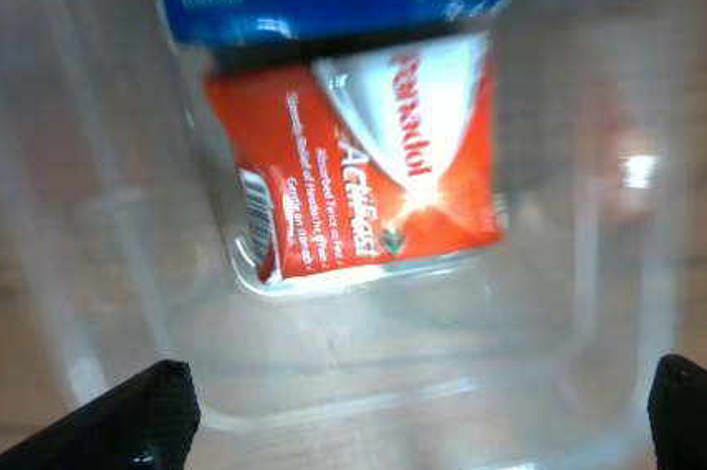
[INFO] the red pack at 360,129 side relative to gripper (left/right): left
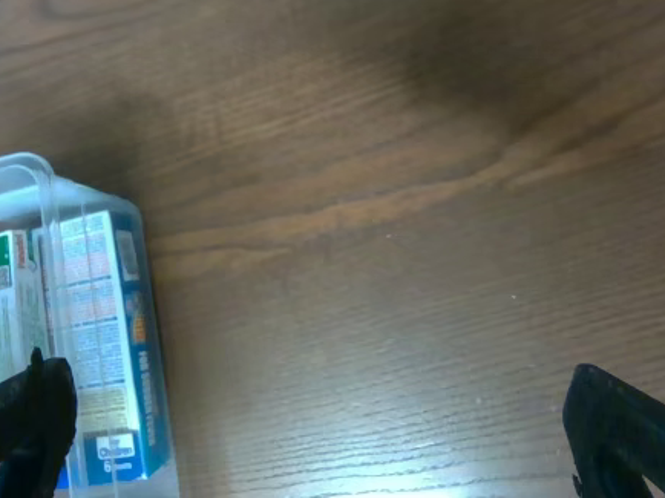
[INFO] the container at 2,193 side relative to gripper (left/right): left
